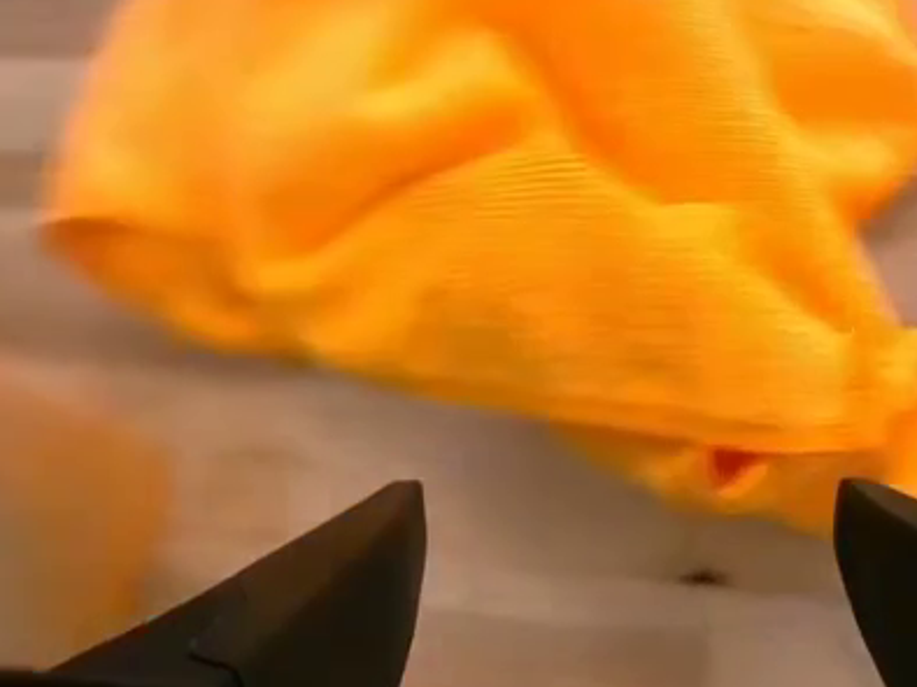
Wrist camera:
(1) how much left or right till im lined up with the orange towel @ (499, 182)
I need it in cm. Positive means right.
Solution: -2.7
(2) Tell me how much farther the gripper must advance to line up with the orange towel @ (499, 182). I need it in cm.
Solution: 8.7
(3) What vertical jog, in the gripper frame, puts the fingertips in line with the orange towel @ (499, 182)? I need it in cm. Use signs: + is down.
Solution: -3.8
